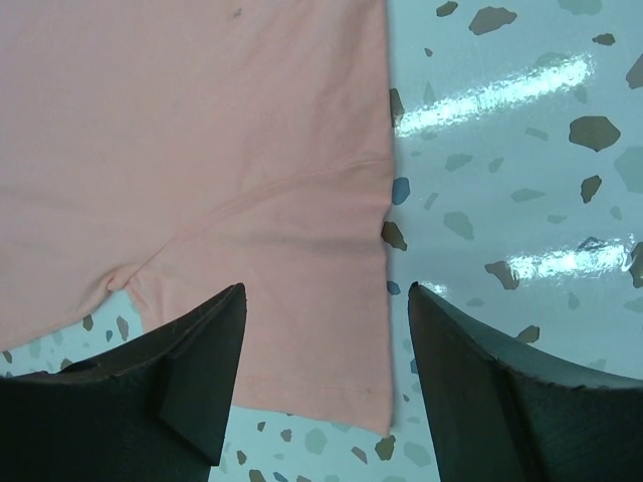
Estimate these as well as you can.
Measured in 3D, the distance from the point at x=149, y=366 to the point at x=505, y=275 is 18.8 centimeters.
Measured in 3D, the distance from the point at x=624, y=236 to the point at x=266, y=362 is 22.2 centimeters.
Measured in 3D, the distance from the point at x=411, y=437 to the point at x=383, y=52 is 22.8 centimeters.
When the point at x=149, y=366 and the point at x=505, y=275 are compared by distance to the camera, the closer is the point at x=149, y=366.
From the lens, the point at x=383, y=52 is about 21.1 centimeters away.
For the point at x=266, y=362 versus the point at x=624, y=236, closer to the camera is the point at x=624, y=236.
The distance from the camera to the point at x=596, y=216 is 19.1 centimeters.
